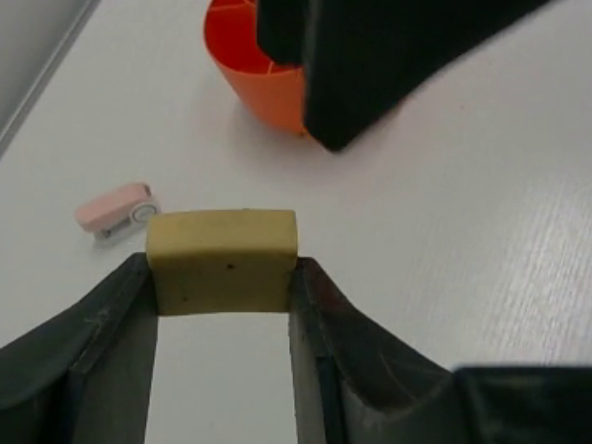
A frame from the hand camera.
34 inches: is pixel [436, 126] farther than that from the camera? Nope.
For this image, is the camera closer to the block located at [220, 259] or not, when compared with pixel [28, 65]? Yep.
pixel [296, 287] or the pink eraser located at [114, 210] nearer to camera Pixel [296, 287].
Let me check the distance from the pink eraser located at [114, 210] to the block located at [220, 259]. Roughly 417 millimeters.
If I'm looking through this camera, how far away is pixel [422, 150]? Roughly 489 millimeters.
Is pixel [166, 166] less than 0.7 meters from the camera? Yep.
